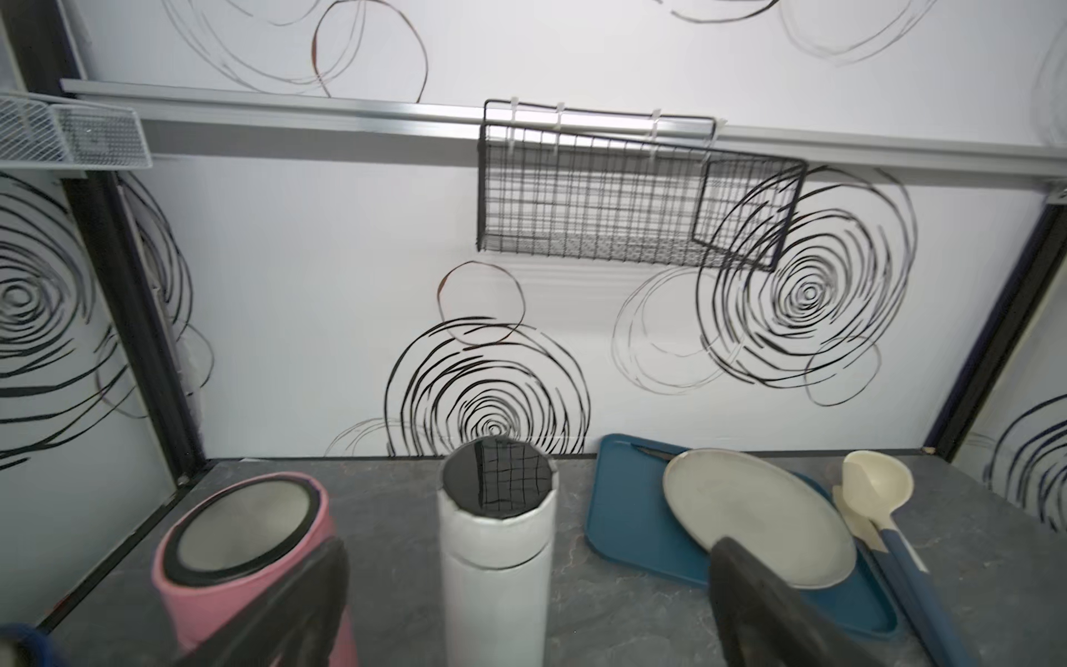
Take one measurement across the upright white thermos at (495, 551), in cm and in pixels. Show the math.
True size: about 5.1 cm
Edges: (440, 551), (553, 551)
Size in pixels = 553 - 440 = 113 px
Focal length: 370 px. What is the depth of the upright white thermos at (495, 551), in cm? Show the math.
Depth = focal length * true size / size in pixels = 370 * 5.1 / 113 = 16.7 cm
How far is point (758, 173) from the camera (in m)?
0.480
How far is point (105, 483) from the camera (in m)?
0.432
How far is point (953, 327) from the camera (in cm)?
57.6
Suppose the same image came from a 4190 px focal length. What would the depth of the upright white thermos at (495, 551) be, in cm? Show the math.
Depth = focal length * true size / size in pixels = 4190 * 5.1 / 113 = 189.1 cm
